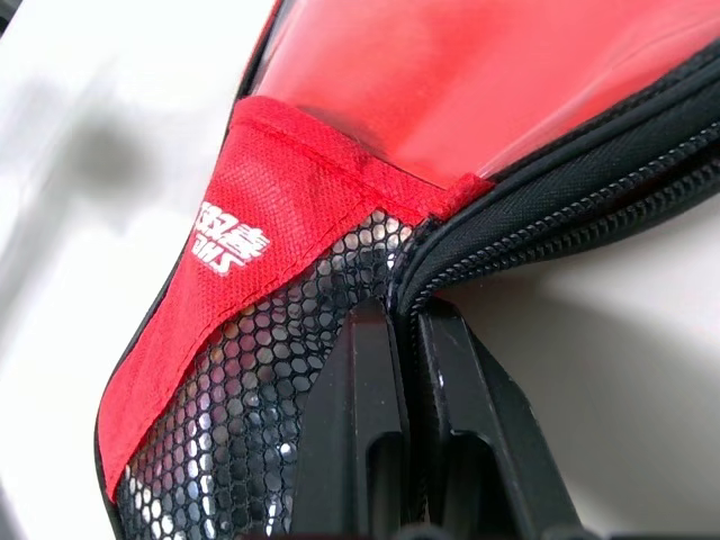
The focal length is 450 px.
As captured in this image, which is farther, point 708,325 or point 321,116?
point 321,116

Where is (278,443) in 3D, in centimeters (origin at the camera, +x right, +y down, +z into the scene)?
(-1.7, 3.7, 9.4)

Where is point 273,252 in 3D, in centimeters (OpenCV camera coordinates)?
(-2.0, -0.4, 10.4)

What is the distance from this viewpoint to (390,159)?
0.11 metres

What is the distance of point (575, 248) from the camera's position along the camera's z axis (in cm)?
7.9

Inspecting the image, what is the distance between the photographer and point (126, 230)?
219mm

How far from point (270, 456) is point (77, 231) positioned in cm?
22.0

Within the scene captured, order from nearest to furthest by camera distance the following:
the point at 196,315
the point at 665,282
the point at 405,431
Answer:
1. the point at 405,431
2. the point at 665,282
3. the point at 196,315

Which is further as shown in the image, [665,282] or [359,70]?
[359,70]

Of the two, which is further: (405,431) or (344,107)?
(344,107)

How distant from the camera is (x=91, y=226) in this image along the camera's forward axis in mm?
241

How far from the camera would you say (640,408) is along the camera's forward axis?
0.265 feet

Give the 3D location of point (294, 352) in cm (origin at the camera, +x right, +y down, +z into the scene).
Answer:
(-1.4, 1.8, 9.7)

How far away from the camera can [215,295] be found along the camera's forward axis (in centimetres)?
10.8

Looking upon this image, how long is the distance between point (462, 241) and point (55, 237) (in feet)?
0.89

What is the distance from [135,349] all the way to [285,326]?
0.210 feet

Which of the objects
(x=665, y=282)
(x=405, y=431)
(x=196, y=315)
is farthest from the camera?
(x=196, y=315)

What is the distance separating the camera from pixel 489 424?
6.1 cm

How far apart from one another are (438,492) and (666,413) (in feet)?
0.15

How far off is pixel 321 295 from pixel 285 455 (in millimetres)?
35

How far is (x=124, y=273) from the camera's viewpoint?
207mm

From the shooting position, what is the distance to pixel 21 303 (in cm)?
25.6
